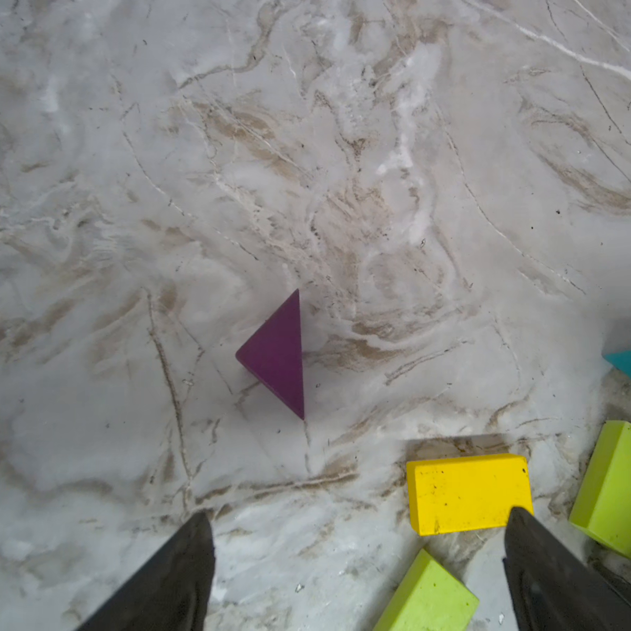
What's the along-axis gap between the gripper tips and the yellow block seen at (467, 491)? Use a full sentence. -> The forward offset of the yellow block seen at (467, 491) from the gripper's fingertips along the tool axis is 2.3 inches.
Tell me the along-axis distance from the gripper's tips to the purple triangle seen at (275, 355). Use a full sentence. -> The fingertips would draw level with the purple triangle seen at (275, 355) after a forward move of 2.9 inches.
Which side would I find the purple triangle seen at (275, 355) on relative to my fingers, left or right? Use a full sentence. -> Relative to my fingers, the purple triangle seen at (275, 355) is on my left.
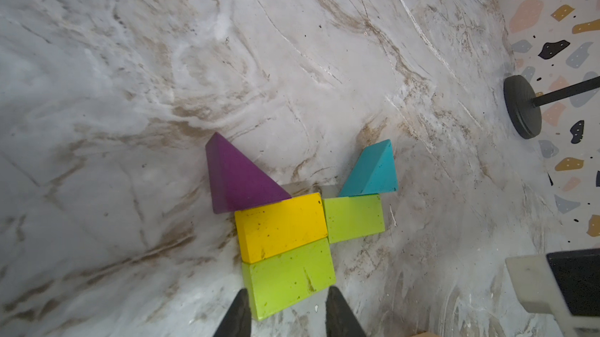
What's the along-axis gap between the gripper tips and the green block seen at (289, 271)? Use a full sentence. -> The forward offset of the green block seen at (289, 271) from the gripper's fingertips along the tool axis is 1.7 inches.
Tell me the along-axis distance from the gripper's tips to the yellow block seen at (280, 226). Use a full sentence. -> The fingertips would draw level with the yellow block seen at (280, 226) after a forward move of 2.3 inches.
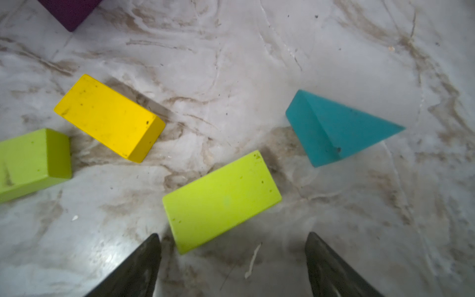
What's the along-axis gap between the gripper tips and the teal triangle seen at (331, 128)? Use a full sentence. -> The forward offset of the teal triangle seen at (331, 128) from the gripper's fingertips along the tool axis is 0.8 inches.
